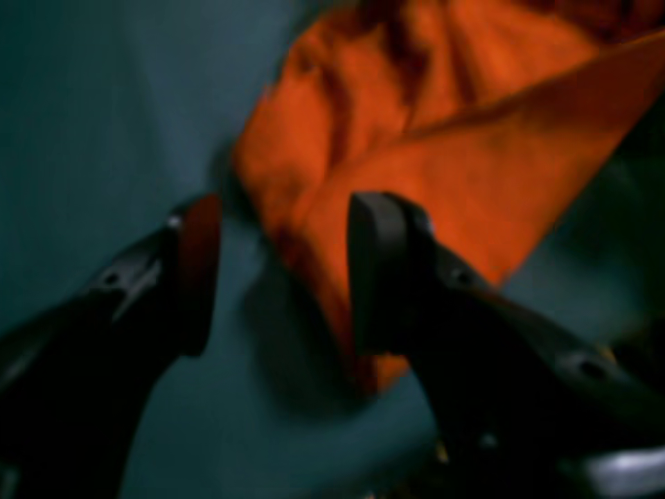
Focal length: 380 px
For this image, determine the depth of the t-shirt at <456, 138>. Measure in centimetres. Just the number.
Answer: 27.2
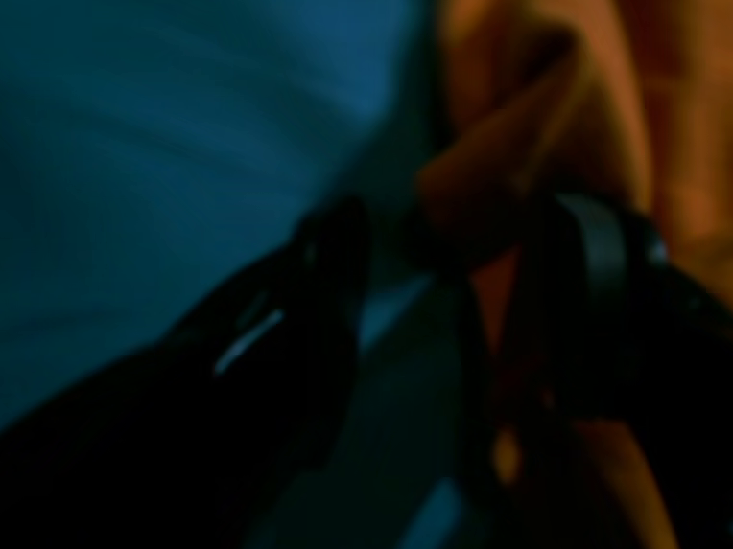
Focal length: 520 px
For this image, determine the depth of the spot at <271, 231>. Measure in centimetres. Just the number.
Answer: 10.9
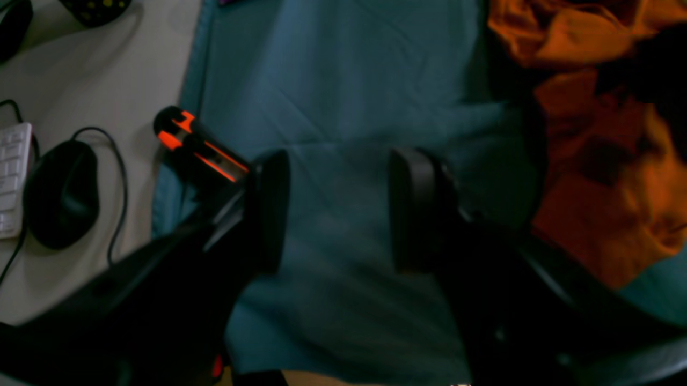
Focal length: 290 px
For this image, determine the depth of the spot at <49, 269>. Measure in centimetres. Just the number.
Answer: 28.3
